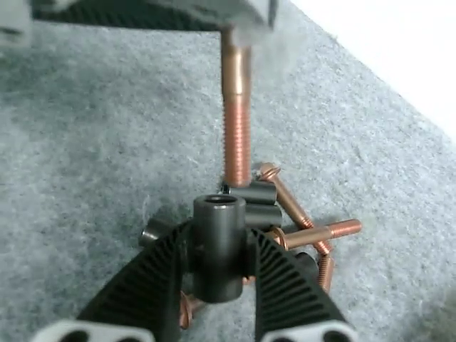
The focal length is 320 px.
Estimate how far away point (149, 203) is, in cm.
19.0
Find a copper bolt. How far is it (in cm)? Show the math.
Position in the image: (236, 69)
Edge pixels: (235, 46), (235, 187)
Size in the image = 187 − 46 = 141 px
True size ≈ 5.1 cm
Depth = focal length × true size ÷ size in the image = 320 × 5.1 ÷ 141 = 11.6 cm
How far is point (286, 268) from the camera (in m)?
0.099
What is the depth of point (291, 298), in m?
0.087
